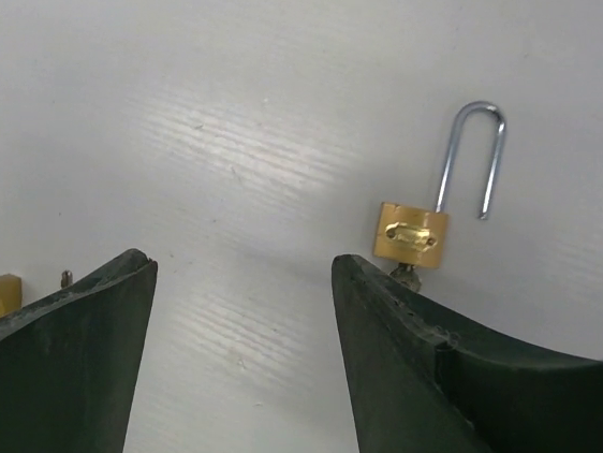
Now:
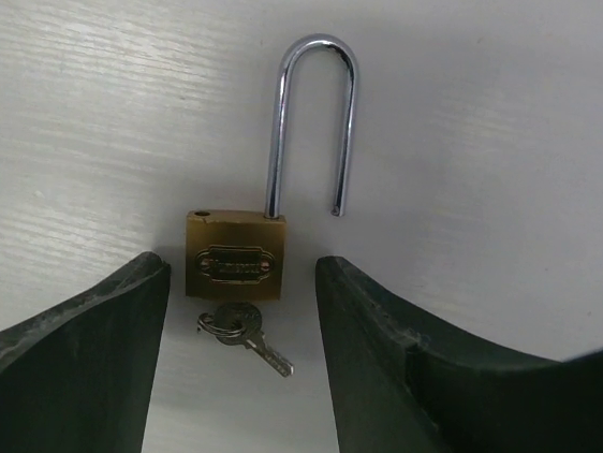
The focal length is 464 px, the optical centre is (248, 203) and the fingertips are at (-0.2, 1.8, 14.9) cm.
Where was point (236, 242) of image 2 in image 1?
[413, 223]
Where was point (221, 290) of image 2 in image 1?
[401, 253]
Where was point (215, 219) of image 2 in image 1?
[401, 207]
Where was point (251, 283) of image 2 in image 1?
[422, 251]
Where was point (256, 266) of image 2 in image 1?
[426, 240]
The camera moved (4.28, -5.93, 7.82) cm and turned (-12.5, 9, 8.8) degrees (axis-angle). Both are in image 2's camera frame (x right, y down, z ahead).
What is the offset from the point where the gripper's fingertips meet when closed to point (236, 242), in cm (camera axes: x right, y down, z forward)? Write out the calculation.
In image 1: (413, 223)
Lens distortion: small
With the camera's turn undone = (413, 223) rotated by (12.5, -9, -8.8) degrees = (330, 103)
Parallax in y = 103 - 242 = -139 px
Pixels from centre = 103 - 203 = -100 px
Depth = (focal length * move down - pixels from centre * move ahead) / parallax = (464 * (-5.93) - (-100) * 7.82) / (-139) = (-2751.52 - (-782)) / (-139) = -1969.52 / (-139) = 14.2 cm
Right of the camera = (x - centre x) * depth / focal length = (236 - 248) * 14.2 / 464 = -0.4 cm
Down from the camera = (y - centre y) * depth / focal length = (242 - 203) * 14.2 / 464 = 1.2 cm
Offset = (right, down, depth) - fingertips = (-0.4, 1.2, 14.2) - (-0.2, 1.8, 14.9) = (-0.2, -0.6, -0.7) cm
If I closed now, would that point be between the fingertips? yes
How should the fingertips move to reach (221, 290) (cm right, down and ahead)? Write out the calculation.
In image 1: (401, 253)
Lens distortion: small
With the camera's turn undone = (401, 253) rotated by (12.5, -9, -8.8) degrees = (322, 134)
Parallax in y = 134 - 290 = -156 px
Pixels from centre = 134 - 203 = -69 px
Depth = (focal length * move down - pixels from centre * move ahead) / parallax = (464 * (-5.93) - (-69) * 7.82) / (-156) = (-2751.52 - (-539.58)) / (-156) = -2211.94 / (-156) = 14.2 cm
Right of the camera = (x - centre x) * depth / focal length = (221 - 248) * 14.2 / 464 = -0.8 cm
Down from the camera = (y - centre y) * depth / focal length = (290 - 203) * 14.2 / 464 = 2.7 cm
Offset = (right, down, depth) - fingertips = (-0.8, 2.7, 14.2) - (-0.2, 1.8, 14.9) = (-0.6, 0.9, -0.7) cm
If I closed now, would that point be between the fingertips? yes
